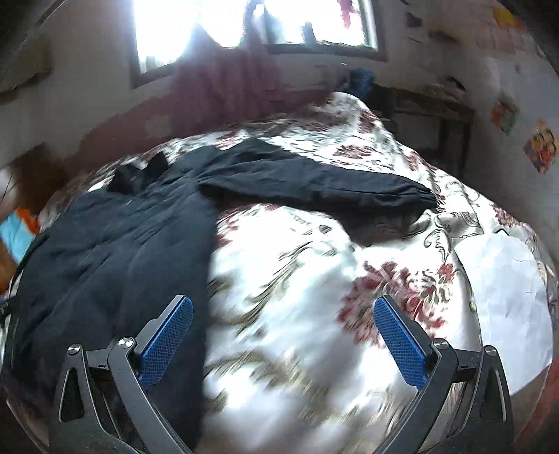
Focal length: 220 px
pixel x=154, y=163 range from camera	20.0 in.
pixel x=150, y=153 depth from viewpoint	34.6 in.
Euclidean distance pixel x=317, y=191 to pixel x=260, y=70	43.2 in.
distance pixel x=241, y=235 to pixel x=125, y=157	45.4 in.
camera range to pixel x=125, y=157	36.6 in.
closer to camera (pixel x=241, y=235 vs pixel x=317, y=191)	Pixel x=241, y=235.
